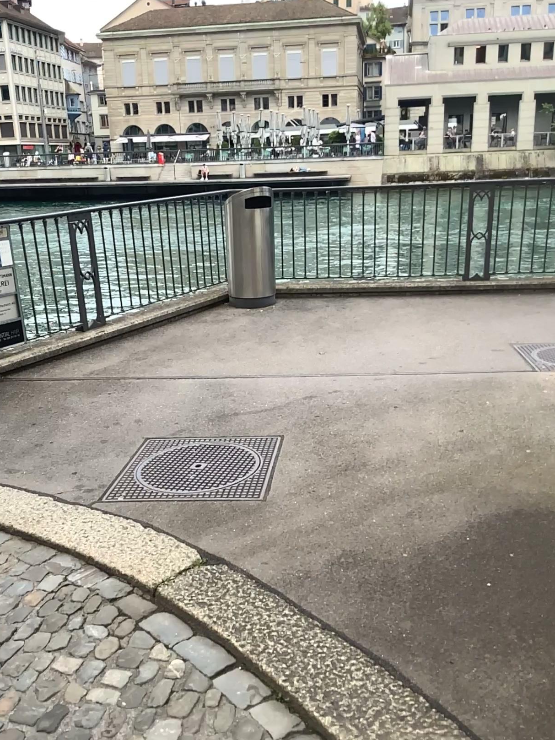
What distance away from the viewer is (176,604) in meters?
2.65

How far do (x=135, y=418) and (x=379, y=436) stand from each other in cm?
149

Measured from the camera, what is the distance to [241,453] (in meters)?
3.85

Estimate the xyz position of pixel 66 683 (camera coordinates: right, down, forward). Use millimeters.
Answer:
(-662, 984, 2259)

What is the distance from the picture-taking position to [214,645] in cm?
242

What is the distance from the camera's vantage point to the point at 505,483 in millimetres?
3312

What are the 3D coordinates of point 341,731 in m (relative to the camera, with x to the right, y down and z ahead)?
(0.18, 1.00, 2.01)

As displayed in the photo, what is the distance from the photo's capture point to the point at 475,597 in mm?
2521

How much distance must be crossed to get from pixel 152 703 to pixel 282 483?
145 centimetres

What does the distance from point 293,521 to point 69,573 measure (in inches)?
37.1

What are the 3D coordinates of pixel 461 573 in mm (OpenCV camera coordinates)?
(672, 745, 2663)

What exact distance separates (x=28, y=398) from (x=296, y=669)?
3217mm

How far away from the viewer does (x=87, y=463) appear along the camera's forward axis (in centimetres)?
385

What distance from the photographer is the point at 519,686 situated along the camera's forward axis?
2105 millimetres

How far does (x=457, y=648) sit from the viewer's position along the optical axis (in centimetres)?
228

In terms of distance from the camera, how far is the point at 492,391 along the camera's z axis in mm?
4488
